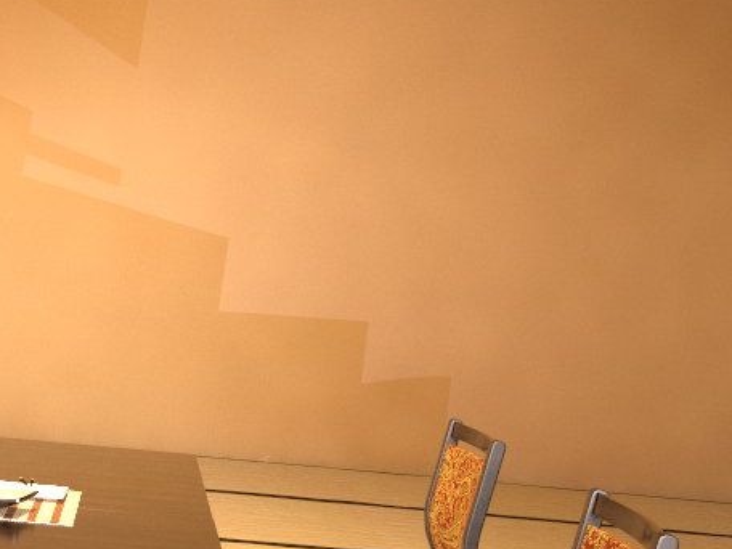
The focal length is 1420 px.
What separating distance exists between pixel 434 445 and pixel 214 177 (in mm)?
1617

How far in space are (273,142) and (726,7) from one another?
222 centimetres

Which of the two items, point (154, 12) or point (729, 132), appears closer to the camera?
point (154, 12)

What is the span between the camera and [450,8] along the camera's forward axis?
22.0 feet

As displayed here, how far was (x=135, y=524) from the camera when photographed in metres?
2.84

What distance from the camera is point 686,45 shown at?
6890 millimetres

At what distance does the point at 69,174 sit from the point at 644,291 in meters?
2.74

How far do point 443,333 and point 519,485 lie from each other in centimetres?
79

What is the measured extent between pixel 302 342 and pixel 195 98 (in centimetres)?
124

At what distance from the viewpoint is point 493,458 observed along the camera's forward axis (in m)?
3.38

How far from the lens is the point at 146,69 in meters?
6.50

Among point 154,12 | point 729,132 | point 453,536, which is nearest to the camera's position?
point 453,536

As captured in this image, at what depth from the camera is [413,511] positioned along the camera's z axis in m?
5.65

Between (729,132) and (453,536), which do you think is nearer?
(453,536)

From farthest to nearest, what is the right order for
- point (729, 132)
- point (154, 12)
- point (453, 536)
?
1. point (729, 132)
2. point (154, 12)
3. point (453, 536)

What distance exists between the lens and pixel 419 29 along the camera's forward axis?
669 cm

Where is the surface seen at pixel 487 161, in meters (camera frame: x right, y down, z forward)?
(0.56, -0.53, 6.75)

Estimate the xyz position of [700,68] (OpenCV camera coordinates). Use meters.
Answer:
(1.55, -0.97, 6.90)

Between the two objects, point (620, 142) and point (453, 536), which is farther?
point (620, 142)

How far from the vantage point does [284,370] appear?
6.62 meters

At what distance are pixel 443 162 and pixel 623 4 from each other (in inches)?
44.3

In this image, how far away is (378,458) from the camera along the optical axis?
6.69m

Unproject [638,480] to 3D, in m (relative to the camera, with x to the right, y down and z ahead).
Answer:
(1.26, 0.97, 6.88)
